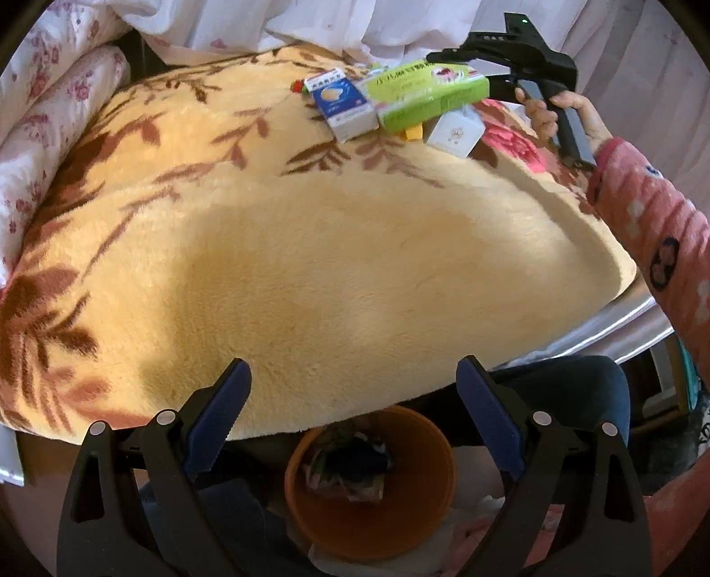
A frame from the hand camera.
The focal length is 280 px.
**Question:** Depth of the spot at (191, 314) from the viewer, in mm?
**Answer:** Roughly 122 millimetres.

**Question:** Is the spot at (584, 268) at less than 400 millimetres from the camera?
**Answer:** yes

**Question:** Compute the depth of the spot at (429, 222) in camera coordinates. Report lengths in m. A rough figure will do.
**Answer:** About 0.20 metres.

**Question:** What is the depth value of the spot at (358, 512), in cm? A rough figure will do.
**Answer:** Looks like 39 centimetres.

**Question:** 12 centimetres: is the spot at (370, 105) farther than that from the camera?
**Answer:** yes

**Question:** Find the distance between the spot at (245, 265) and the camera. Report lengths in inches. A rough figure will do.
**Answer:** Roughly 6 inches.

